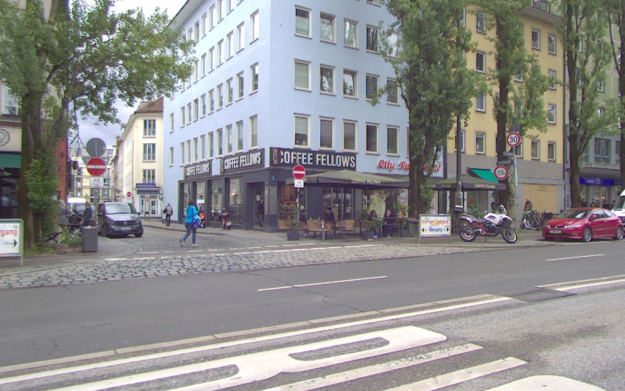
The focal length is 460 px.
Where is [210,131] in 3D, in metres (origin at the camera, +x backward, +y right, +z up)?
(-32.60, -7.37, 4.42)

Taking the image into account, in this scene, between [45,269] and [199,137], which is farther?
[199,137]

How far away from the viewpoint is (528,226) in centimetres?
2628

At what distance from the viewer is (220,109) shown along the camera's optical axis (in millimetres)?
30061

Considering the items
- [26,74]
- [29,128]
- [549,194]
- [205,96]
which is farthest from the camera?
[549,194]

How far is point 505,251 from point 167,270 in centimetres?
1016

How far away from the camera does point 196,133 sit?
112 ft

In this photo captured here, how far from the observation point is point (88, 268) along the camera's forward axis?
1009cm

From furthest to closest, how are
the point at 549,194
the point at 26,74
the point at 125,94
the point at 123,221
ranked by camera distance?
the point at 549,194, the point at 123,221, the point at 125,94, the point at 26,74

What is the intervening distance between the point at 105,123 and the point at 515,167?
3132 centimetres

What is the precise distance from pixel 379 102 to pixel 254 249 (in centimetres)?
1742

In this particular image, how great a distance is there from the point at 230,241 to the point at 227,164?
39.6 feet

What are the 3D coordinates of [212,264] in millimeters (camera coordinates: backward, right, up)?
(-11013, -2443, -1629)

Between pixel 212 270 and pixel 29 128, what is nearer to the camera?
pixel 212 270

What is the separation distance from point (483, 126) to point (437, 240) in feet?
66.4

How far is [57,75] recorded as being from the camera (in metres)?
14.3

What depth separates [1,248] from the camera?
9.92m

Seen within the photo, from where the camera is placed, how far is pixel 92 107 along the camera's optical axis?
16.4m

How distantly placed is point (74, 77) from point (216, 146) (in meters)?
16.7

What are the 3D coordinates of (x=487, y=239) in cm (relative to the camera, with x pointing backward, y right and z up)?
(-1735, 655, -160)

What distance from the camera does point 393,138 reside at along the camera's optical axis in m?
29.6

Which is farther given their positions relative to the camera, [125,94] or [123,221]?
[123,221]

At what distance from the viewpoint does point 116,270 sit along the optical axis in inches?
394
